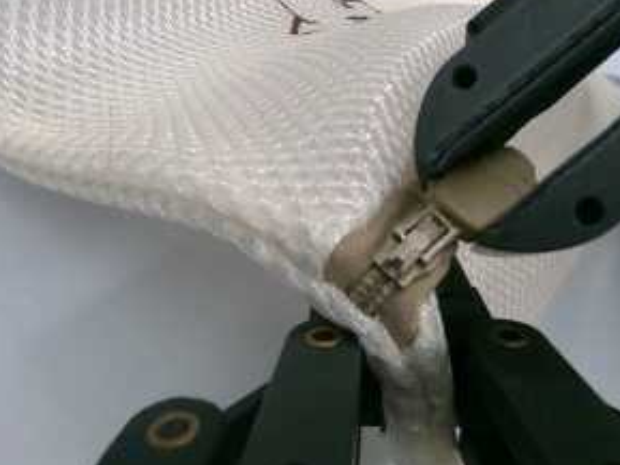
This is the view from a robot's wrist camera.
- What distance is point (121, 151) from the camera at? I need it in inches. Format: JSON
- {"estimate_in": 3.5}
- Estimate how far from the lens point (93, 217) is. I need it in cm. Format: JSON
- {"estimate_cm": 12.1}
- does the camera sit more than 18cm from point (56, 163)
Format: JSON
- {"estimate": false}
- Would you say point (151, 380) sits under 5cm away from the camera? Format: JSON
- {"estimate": false}
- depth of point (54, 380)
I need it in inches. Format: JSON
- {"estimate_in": 3.9}
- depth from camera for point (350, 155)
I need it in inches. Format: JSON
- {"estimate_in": 3.0}
